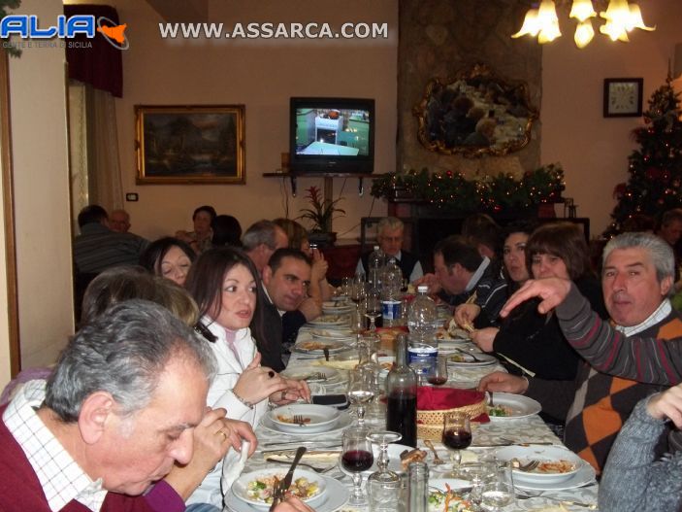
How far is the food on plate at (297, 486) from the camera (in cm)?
170.1
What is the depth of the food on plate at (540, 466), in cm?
181.8
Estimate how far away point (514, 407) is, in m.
2.434
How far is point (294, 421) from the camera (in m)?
2.287
